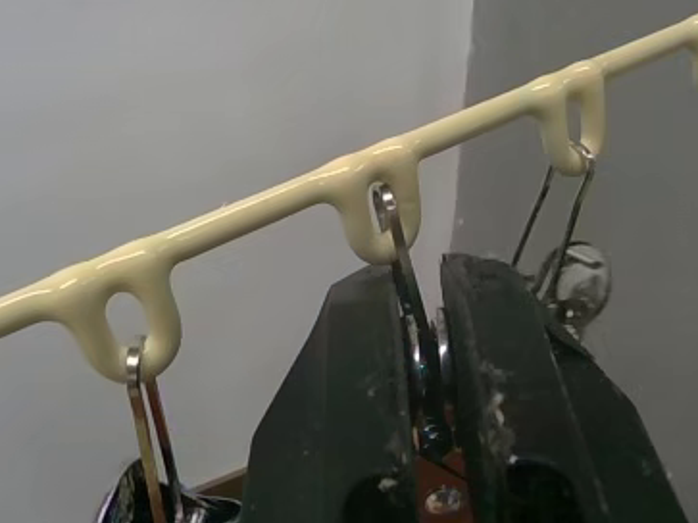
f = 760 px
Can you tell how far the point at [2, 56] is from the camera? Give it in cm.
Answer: about 61.9 cm
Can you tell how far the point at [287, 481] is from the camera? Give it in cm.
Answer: about 6.7 cm
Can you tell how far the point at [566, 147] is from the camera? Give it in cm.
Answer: about 12.7 cm
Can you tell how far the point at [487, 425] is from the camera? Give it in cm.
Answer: about 6.9 cm
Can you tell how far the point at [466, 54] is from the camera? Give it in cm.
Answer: about 83.0 cm
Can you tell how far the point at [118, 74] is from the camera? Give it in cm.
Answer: about 67.5 cm
